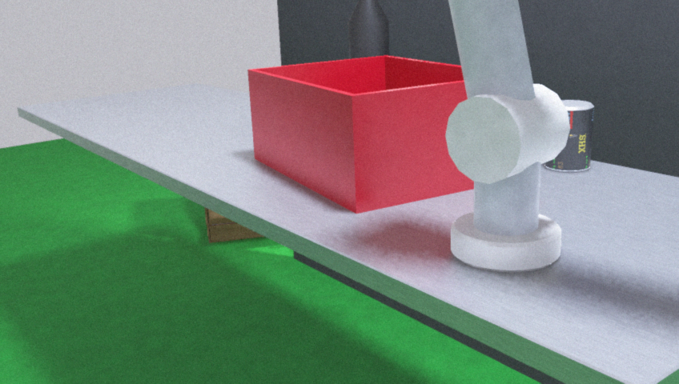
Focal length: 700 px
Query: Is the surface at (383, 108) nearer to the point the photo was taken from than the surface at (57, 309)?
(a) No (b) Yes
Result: (b)
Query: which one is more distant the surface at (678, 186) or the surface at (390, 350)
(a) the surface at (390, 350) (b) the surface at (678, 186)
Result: (a)
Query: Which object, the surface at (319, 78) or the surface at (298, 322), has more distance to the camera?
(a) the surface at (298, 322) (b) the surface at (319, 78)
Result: (a)
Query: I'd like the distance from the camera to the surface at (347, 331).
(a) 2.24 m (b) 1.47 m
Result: (a)
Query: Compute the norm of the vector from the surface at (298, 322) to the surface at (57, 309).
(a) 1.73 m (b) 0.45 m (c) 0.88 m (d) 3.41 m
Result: (c)
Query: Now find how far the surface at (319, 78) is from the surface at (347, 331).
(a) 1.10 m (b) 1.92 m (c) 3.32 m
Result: (a)
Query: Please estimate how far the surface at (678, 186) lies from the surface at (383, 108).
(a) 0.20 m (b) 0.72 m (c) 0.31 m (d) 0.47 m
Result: (d)
